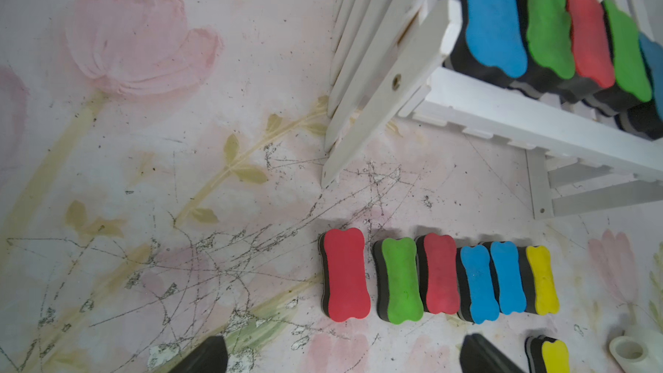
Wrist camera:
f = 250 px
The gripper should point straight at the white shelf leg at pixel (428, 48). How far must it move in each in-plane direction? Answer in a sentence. In the plane at right angles to the fingers, the tool must move to align with the white shelf leg at pixel (428, 48) by 31 millimetres to the right and 96 millimetres up.
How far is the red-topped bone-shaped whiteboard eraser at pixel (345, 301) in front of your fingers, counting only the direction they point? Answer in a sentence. Along the tool axis, the red-topped bone-shaped whiteboard eraser at pixel (345, 301) sits beyond the tool tip by 89 millimetres.
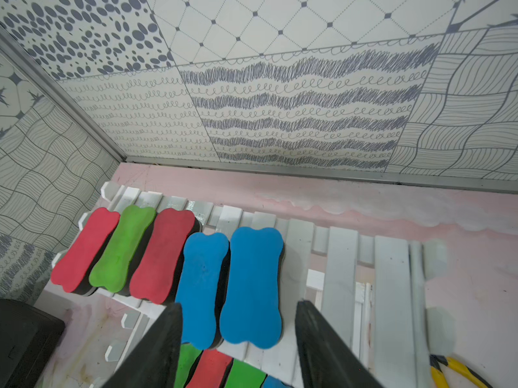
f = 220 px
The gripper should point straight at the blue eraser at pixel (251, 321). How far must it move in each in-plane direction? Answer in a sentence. In the plane at right angles to the fingers, the tool must move to align with the blue eraser at pixel (251, 321) by 9 millimetres to the right and 40 millimetres down.
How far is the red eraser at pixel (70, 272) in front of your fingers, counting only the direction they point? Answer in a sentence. Along the tool axis, the red eraser at pixel (70, 272) sits beyond the tool tip by 73 millimetres.
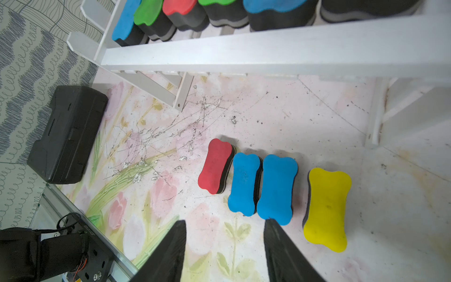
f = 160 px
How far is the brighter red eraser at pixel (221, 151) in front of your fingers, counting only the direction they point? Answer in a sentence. Along the tool axis, the brighter red eraser at pixel (221, 151) sits beyond the tool tip by 134 millimetres.
